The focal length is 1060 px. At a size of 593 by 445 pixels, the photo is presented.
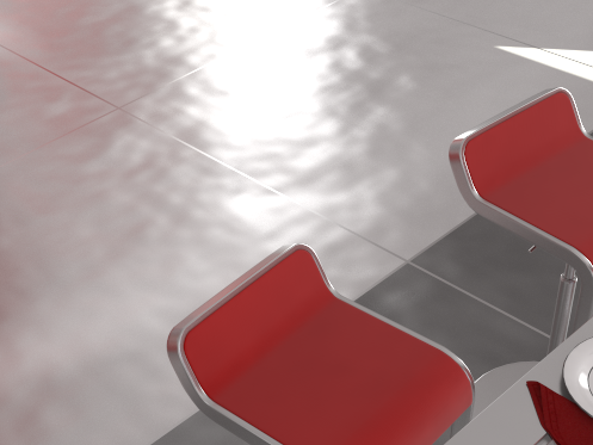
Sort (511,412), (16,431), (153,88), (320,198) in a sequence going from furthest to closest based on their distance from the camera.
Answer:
(153,88) > (320,198) > (16,431) > (511,412)

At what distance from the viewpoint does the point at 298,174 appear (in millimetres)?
3877

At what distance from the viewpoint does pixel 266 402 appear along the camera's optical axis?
1.93 meters

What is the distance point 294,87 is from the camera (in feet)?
14.4

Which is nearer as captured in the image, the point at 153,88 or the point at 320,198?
the point at 320,198

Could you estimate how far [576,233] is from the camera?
2.33 meters

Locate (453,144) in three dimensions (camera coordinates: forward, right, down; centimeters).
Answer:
(245, 35, -17)

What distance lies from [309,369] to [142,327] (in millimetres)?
1311

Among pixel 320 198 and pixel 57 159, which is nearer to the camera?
pixel 320 198

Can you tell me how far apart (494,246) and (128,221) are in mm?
1240

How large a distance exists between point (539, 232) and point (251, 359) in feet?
2.39

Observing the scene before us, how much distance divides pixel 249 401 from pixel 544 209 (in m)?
0.86

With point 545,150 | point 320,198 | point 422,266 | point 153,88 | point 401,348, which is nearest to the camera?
point 401,348

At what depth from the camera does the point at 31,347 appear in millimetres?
3143

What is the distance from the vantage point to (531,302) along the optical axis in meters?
3.28

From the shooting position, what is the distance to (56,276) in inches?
135

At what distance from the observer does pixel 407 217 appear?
365cm

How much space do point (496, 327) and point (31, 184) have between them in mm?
1771

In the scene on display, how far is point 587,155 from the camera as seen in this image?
257cm

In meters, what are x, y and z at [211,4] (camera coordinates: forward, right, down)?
(5.09, -0.41, -1.04)

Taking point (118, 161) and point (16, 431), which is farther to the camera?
point (118, 161)

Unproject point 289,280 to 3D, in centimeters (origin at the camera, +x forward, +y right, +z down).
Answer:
(211, -1, 12)

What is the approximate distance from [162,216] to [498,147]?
59.8 inches
